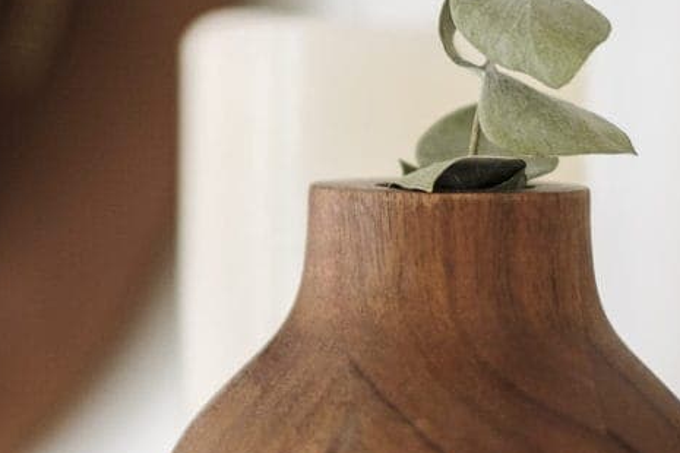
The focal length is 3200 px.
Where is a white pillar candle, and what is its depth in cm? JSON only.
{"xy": [274, 152], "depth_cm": 74.2}
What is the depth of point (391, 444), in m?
0.560
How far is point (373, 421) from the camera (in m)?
0.565
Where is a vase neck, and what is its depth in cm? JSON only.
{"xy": [452, 257], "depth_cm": 57.5}
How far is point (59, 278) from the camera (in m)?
0.932
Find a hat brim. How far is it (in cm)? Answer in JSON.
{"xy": [130, 3], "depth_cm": 93.5}
